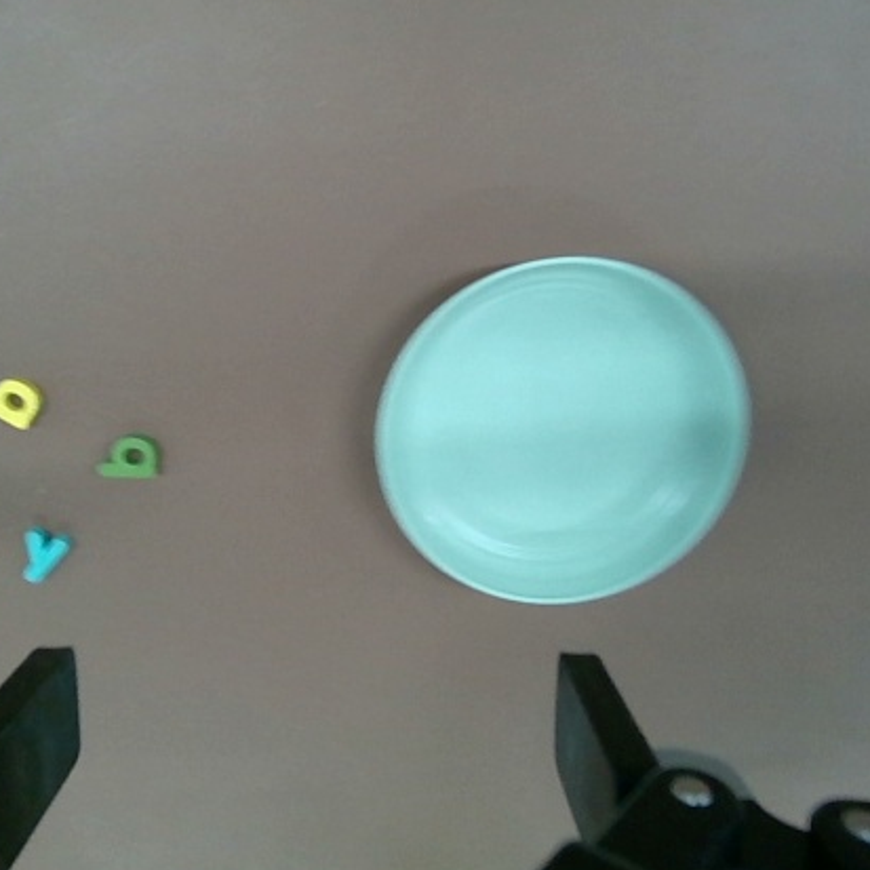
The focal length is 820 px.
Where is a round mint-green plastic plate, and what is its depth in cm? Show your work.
Pixel: (563, 413)
Endpoints: (377, 467), (747, 393)
Size in the image = sqrt((747 - 377)**2 + (467 - 393)**2) = 377 px
True size ~ 20.3 cm
Depth = focal length * true size / size in the image = 820 * 20.3 / 377 = 44.2 cm
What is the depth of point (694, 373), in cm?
44.7
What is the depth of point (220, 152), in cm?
42.4
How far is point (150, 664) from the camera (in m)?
0.506
